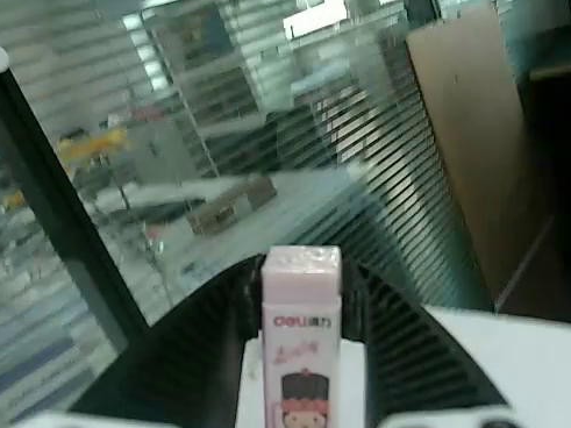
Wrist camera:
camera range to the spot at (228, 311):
11.1 centimeters
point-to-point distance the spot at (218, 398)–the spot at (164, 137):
72.9 centimeters
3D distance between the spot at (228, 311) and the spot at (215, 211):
73.7 centimeters
